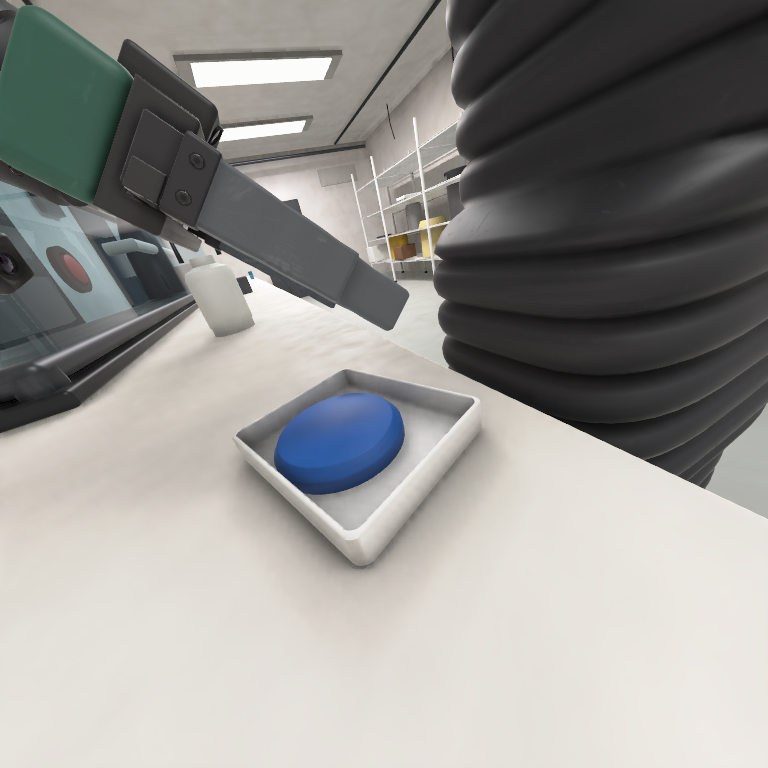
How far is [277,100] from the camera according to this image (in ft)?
14.44

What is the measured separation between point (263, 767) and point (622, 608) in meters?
0.14

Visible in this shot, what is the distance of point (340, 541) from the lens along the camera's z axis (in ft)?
0.44

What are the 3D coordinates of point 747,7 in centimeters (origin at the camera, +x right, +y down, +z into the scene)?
(19.9, -20.6, 15.2)

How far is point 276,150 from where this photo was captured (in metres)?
6.35

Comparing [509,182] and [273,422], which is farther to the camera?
[509,182]

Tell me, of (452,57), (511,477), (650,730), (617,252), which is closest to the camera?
(650,730)

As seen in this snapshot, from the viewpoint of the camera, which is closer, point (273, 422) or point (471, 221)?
point (273, 422)

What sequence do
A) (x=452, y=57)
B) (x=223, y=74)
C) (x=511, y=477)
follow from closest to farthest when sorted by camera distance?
(x=511, y=477) < (x=223, y=74) < (x=452, y=57)

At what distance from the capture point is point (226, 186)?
0.335 ft

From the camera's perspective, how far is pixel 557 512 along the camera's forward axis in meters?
0.14

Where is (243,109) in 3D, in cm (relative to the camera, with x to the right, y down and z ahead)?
(-223.0, -435.7, 441.1)

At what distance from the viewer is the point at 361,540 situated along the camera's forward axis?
128 mm

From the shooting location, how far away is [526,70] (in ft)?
0.78

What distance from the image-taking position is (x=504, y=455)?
0.18 metres

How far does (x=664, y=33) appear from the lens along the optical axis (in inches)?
6.73

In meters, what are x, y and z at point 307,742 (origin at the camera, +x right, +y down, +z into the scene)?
(-0.026, 0.120, 0.093)

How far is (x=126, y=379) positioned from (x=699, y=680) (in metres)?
0.81

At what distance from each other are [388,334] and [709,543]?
314.6 centimetres

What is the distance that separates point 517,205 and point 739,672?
12.19 inches

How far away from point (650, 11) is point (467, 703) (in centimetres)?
37.0

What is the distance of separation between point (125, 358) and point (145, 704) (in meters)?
0.80

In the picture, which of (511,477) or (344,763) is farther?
(511,477)
